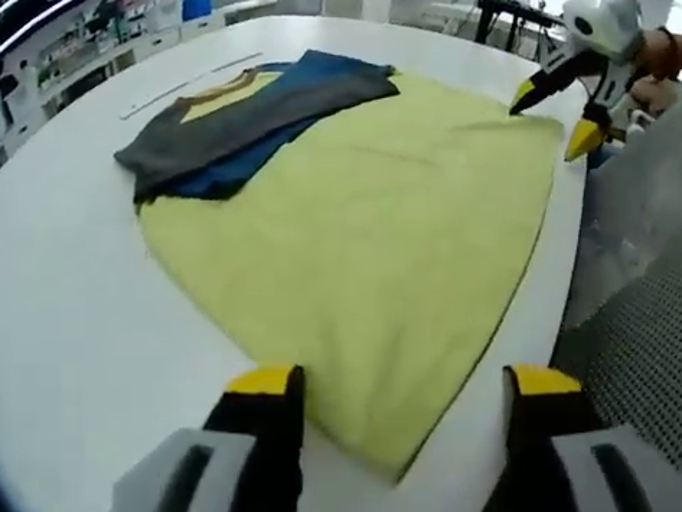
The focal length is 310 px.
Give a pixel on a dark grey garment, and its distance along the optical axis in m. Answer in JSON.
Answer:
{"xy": [247, 118], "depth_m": 0.275}

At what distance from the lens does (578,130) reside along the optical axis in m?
0.206

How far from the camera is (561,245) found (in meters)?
0.168

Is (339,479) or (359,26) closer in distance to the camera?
(339,479)

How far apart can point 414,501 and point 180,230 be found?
20.5 cm

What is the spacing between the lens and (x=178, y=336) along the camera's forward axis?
146mm

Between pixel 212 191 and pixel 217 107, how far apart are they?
0.559ft

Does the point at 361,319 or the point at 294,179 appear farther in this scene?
the point at 294,179

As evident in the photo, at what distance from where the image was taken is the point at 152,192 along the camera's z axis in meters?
0.216

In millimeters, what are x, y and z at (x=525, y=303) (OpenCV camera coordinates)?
(101, 28, 145)

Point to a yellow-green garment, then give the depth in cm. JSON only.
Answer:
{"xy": [371, 263], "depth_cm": 16.8}

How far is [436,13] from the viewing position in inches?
65.99

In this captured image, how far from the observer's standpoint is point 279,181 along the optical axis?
0.715ft

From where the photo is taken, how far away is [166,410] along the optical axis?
12.0 centimetres

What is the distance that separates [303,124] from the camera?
265 mm

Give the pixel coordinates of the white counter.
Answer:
(54, 320)

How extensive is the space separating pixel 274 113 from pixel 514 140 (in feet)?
0.794

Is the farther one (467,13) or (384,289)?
(467,13)

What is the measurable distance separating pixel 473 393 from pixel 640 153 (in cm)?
26.6

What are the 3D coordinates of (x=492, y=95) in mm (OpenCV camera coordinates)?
(192, -213, 327)
